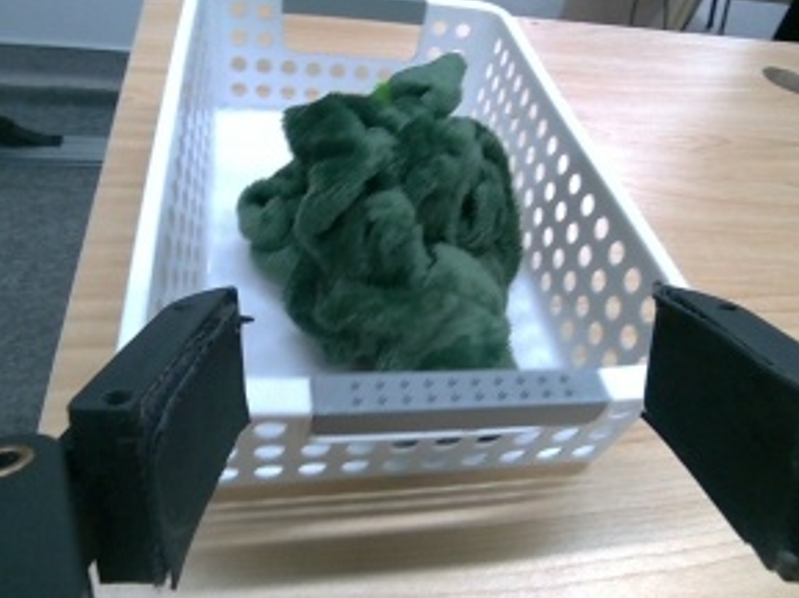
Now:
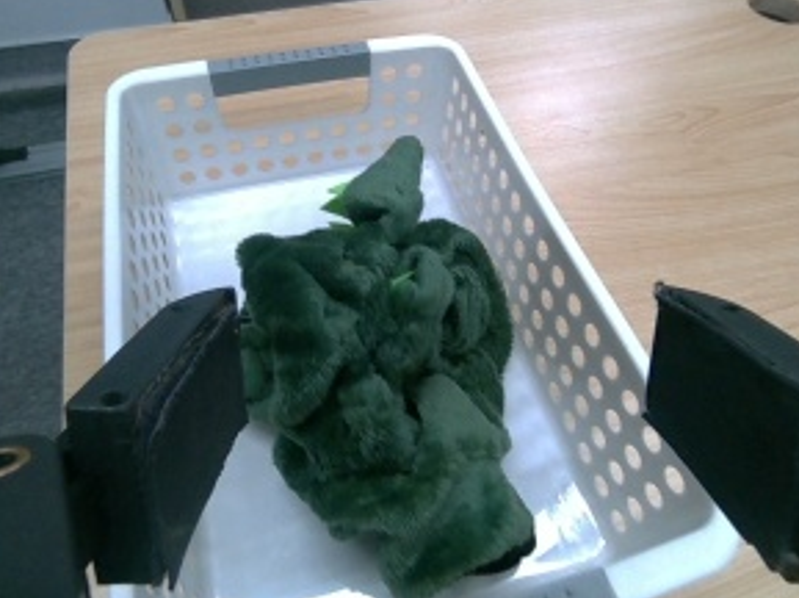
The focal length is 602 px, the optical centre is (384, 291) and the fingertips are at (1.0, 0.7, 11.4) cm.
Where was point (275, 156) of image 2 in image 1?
[322, 86]
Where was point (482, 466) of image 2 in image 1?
[485, 313]
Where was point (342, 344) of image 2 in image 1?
[378, 154]
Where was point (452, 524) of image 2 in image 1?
[450, 348]
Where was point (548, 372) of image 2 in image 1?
[552, 287]
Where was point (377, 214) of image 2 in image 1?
[420, 91]
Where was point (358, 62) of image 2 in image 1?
[415, 8]
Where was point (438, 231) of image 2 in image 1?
[470, 126]
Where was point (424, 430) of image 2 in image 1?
[436, 263]
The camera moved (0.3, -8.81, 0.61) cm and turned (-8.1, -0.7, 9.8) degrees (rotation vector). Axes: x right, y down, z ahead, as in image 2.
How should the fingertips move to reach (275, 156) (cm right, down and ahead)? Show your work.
Match in image 1: (322, 86)
Lens distortion: small
Corrected for the turn = (322, 86) rotated by (8.1, 0.7, -9.8) degrees = (282, 1)
Parallax in y = 1 − 156 = -155 px
Pixels from centre = 1 − 291 = -290 px
Depth = (focal length × move down − pixels from centre × move ahead) ÷ parallax = (602 × (-8.81) − (-290) × 0.61) ÷ (-155) = (-5303.62 − (-176.9)) ÷ (-155) = -5126.72 ÷ (-155) = 33.1 cm
Right of the camera = (x − centre x) × depth ÷ focal length = (275 − 384) × 33.1 ÷ 602 = -6.0 cm
Down from the camera = (y − centre y) × depth ÷ focal length = (156 − 291) × 33.1 ÷ 602 = -7.4 cm
Offset = (right, down, depth) − fingertips = (-6.0, -7.4, 33.1) − (1.0, 0.7, 11.4) = (-7.0, -8.1, 21.7) cm
Between the fingers? no
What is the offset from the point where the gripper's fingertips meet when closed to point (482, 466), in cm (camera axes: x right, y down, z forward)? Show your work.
Match in image 1: (485, 313)
Lens distortion: small
Corrected for the turn = (485, 313) rotated by (8.1, 0.7, -9.8) degrees = (488, 210)
Parallax in y = 210 − 466 = -256 px
Pixels from centre = 210 − 291 = -81 px
Depth = (focal length × move down − pixels from centre × move ahead) ÷ parallax = (602 × (-8.81) − (-81) × 0.61) ÷ (-256) = (-5303.62 − (-49.41)) ÷ (-256) = -5254.21 ÷ (-256) = 20.5 cm
Right of the camera = (x − centre x) × depth ÷ focal length = (482 − 384) × 20.5 ÷ 602 = 3.3 cm
Down from the camera = (y − centre y) × depth ÷ focal length = (466 − 291) × 20.5 ÷ 602 = 6.0 cm
Offset = (right, down, depth) − fingertips = (3.3, 6.0, 20.5) − (1.0, 0.7, 11.4) = (2.3, 5.3, 9.1) cm
Between the fingers? no
